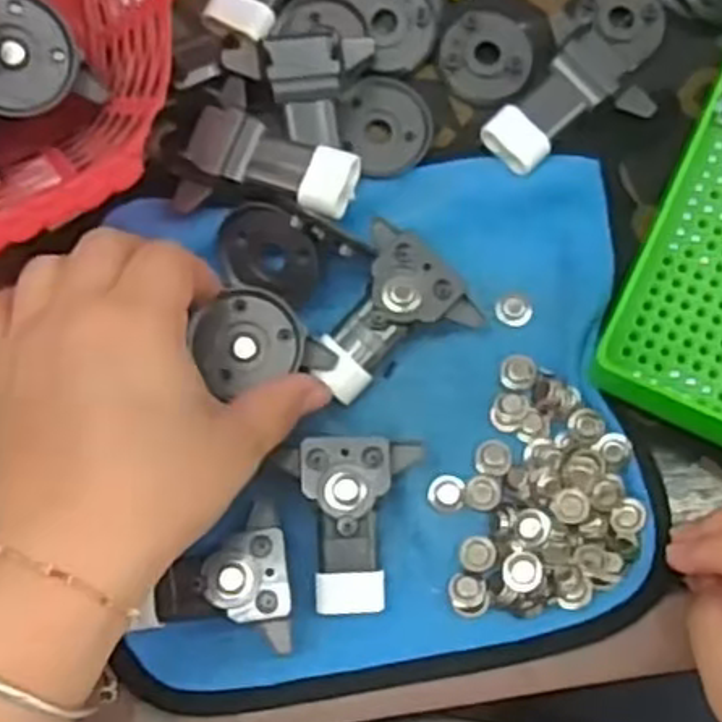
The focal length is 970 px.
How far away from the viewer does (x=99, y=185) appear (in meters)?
0.343

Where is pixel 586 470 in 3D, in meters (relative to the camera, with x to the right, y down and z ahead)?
(0.088, 0.043, 0.368)

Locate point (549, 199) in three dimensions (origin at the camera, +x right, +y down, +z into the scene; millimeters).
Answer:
(77, -64, 398)

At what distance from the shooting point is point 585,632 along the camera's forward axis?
0.353 metres

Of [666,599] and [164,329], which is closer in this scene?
[164,329]

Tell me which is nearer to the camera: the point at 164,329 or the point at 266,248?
the point at 164,329

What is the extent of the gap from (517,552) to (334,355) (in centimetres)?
10.2

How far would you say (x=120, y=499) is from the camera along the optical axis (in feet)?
0.933

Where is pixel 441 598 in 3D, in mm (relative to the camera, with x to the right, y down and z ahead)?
(31, 91, 361)

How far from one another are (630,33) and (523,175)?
0.083m

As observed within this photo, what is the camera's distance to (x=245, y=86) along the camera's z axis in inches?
15.67

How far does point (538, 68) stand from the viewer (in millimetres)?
419

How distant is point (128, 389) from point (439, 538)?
138 mm

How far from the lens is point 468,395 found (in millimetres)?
385

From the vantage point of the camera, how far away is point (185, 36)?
408 mm

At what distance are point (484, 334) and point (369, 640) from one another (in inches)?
5.05

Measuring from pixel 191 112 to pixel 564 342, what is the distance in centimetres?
16.8

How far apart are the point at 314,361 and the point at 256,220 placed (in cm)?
5.8

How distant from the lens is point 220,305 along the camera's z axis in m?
0.372

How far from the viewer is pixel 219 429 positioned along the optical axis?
1.005 feet
